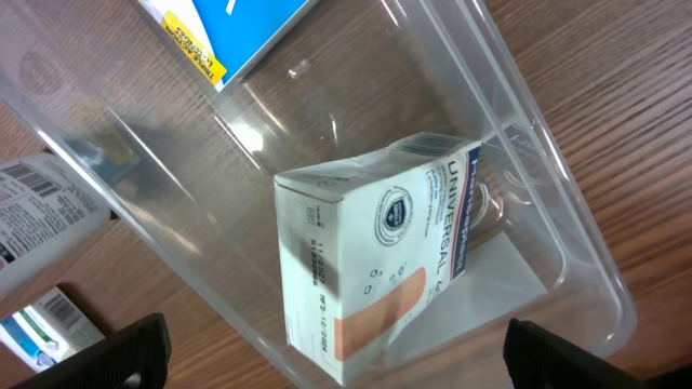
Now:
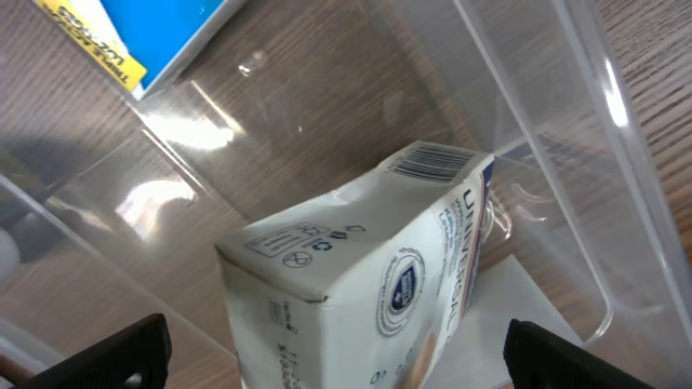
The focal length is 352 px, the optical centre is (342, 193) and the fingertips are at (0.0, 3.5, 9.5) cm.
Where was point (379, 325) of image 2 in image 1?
[377, 232]
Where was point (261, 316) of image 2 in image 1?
[302, 220]
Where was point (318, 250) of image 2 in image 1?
[339, 180]
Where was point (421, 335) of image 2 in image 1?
[411, 261]
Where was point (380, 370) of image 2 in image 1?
[377, 268]
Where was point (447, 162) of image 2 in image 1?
[441, 144]
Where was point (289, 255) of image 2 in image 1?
[321, 181]
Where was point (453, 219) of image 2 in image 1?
[438, 178]
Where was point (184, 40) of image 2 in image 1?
[255, 49]
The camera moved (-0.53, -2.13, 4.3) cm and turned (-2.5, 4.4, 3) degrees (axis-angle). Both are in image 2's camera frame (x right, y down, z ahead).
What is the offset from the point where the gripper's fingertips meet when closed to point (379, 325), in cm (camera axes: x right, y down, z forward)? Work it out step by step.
In image 1: (377, 232)
Lens distortion: small
Without the rotation = (377, 232) rotated by (2.5, -4.4, -3) degrees = (351, 215)
Shift in y = 215 - 325 = -110 px
Pixels from centre = 215 - 193 = 22 px
Depth = (focal length * move down - pixels from centre * move ahead) / shift = (352 * (-2.13) - 22 * 4.3) / (-110) = (-749.76 - 94.6) / (-110) = -844.36 / (-110) = 7.7 cm
Right of the camera = (x - centre x) * depth / focal length = (379 - 342) * 7.7 / 352 = 0.8 cm
Down from the camera = (y - centre y) * depth / focal length = (325 - 193) * 7.7 / 352 = 2.9 cm
From the fingertips = (right, down, depth) - fingertips = (0.8, 2.9, 7.7) - (0.0, 3.5, 9.5) = (0.8, -0.6, -1.8) cm
If I closed now, would that point be between the fingertips? maybe
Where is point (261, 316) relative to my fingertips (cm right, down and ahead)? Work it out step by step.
In image 1: (302, 220)
Lens distortion: small
Without the rotation = (302, 220) rotated by (2.5, -4.4, -3) degrees = (276, 208)
Shift in y = 208 - 316 = -108 px
Pixels from centre = 208 - 193 = 15 px
Depth = (focal length * move down - pixels from centre * move ahead) / shift = (352 * (-2.13) - 15 * 4.3) / (-108) = (-749.76 - 64.5) / (-108) = -814.26 / (-108) = 7.5 cm
Right of the camera = (x - centre x) * depth / focal length = (261 - 342) * 7.5 / 352 = -1.7 cm
Down from the camera = (y - centre y) * depth / focal length = (316 - 193) * 7.5 / 352 = 2.6 cm
From the fingertips = (right, down, depth) - fingertips = (-1.7, 2.6, 7.5) - (0.0, 3.5, 9.5) = (-1.7, -0.9, -2.0) cm
If I closed now, would that point be between the fingertips? maybe
